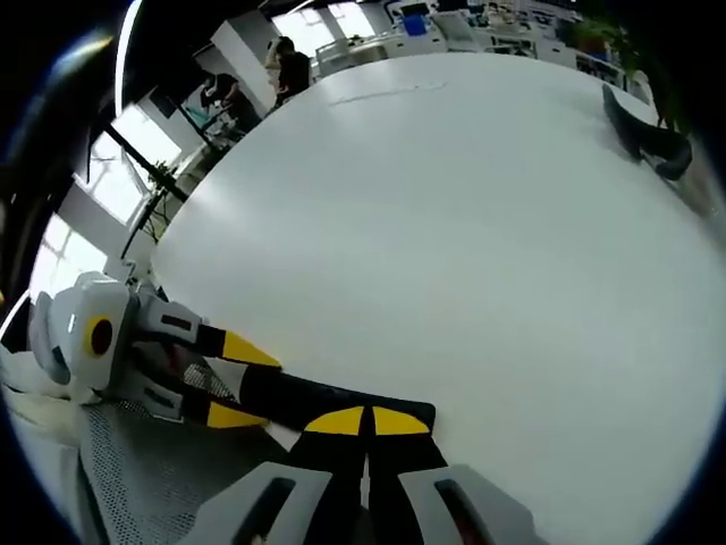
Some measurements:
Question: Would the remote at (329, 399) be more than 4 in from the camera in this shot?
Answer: Yes

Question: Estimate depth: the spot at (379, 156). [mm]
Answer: Roughly 265 mm

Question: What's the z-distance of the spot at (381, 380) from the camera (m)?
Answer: Roughly 0.151 m

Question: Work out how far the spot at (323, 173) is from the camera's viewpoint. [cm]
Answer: Roughly 29.4 cm

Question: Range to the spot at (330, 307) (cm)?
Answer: Roughly 19.2 cm

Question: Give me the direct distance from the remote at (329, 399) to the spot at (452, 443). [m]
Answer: Roughly 0.085 m

